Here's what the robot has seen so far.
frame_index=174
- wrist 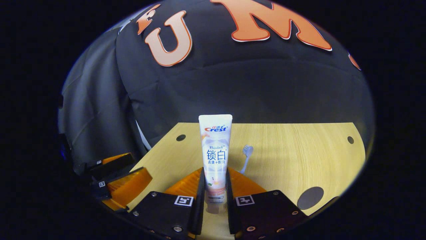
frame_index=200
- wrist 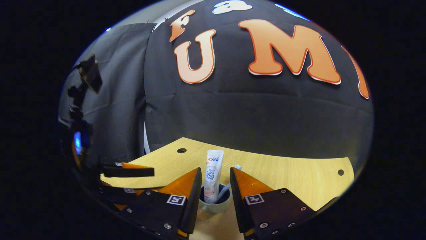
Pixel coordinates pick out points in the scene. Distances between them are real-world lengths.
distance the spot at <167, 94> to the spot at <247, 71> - 48.5 cm
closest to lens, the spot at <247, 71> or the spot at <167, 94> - The spot at <247, 71>
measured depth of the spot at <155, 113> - 66.6 cm
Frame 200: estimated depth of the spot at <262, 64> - 29.8 cm
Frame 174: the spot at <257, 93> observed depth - 35.5 cm
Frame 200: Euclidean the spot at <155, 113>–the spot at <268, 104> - 68.3 cm
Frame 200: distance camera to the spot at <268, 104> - 34.9 cm
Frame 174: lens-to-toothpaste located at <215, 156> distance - 11.4 cm
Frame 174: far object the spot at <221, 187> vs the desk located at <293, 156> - The desk located at <293, 156>
